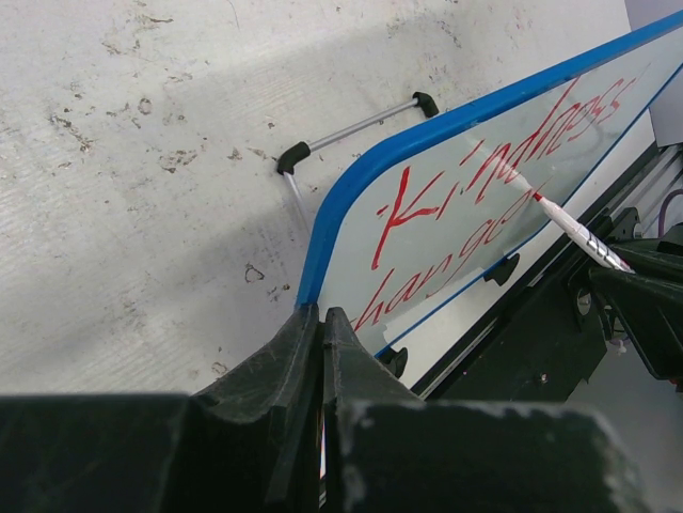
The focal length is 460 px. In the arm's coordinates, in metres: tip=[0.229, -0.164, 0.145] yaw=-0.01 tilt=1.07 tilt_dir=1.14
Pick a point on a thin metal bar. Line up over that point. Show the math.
Thin metal bar: pixel (409, 104)
Where the gripper would land: (186, 299)
Offset right in the image ≈ 0.169 m
Offset up in the image ≈ 0.150 m
Image right, in the arm's axes = (cos(yaw), sin(yaw)) = (cos(-0.01), sin(-0.01)) = (1.000, -0.010)
Image up, in the arm's axes = (-sin(yaw), cos(yaw)) = (0.010, 1.000)
Move = offset right × image right + offset up × image up = 0.169 × (1.000, -0.010) + 0.150 × (0.010, 1.000) = (0.171, 0.148) m
New position = tip + move = (0.229, -0.164) + (0.171, 0.148) = (0.400, -0.016) m
Distance to move = √(0.171² + 0.148²) = 0.226 m
Lined up before the move (within 0.02 m)? 0.226 ≥ 0.02, so no
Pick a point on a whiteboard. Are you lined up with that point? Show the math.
Whiteboard: pixel (427, 214)
Where the gripper would land: (186, 299)
Offset right in the image ≈ 0.036 m
Offset up in the image ≈ 0.034 m
Image right, in the arm's axes = (cos(yaw), sin(yaw)) = (cos(-0.01), sin(-0.01)) = (1.000, -0.010)
Image up, in the arm's axes = (-sin(yaw), cos(yaw)) = (0.010, 1.000)
Move = offset right × image right + offset up × image up = 0.036 × (1.000, -0.010) + 0.034 × (0.010, 1.000) = (0.036, 0.034) m
New position = tip + move = (0.229, -0.164) + (0.036, 0.034) = (0.265, -0.130) m
Distance to move = √(0.036² + 0.034²) = 0.050 m
Lined up (within 0.02 m)? 0.050 ≥ 0.02, so no
